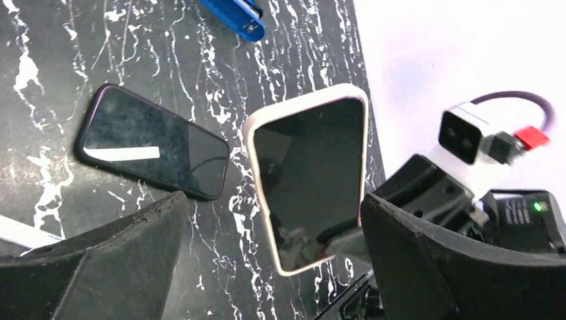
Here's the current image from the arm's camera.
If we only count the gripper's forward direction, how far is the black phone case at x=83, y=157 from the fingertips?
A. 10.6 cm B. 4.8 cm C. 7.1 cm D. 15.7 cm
C.
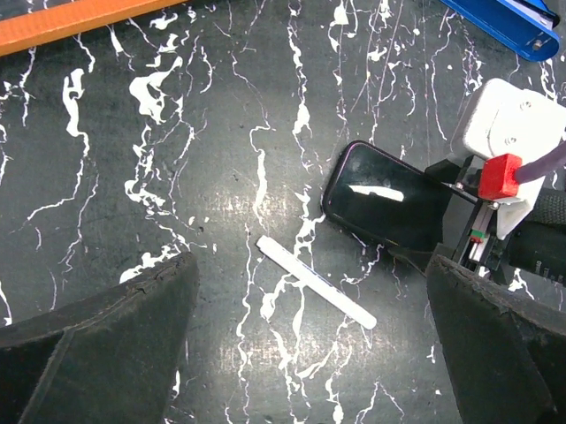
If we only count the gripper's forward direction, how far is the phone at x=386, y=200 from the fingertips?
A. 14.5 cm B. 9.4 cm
A.
